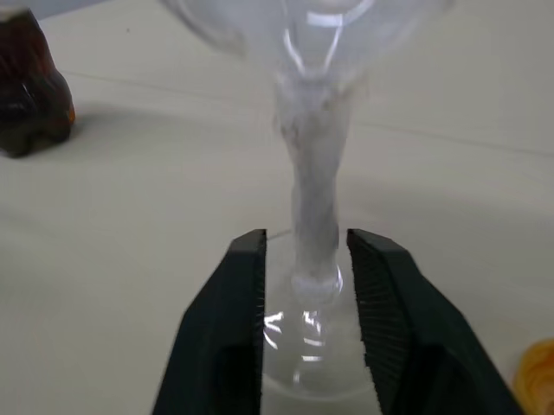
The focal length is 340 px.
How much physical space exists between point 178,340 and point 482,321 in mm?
102

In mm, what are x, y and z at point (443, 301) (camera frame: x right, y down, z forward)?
(33, 18, 65)

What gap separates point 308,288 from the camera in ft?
0.379

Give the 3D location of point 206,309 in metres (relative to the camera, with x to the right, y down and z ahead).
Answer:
(-0.013, 0.020, 0.066)

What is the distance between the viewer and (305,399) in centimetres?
10.1

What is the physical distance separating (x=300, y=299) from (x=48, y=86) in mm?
218

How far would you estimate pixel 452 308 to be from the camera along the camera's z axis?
0.064 meters

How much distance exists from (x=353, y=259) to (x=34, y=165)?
0.228m

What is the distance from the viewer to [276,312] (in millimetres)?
117

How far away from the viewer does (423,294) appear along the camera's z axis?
0.215 feet

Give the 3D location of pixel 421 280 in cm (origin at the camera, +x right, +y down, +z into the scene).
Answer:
(3.0, 1.5, 6.8)

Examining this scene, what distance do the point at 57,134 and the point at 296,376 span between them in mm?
230

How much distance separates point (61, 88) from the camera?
0.232m

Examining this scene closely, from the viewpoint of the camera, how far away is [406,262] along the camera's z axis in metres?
0.073

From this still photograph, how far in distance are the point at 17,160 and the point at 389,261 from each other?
0.261 metres

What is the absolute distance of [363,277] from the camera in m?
0.086

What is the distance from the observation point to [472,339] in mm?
61

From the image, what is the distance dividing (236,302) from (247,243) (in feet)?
0.067
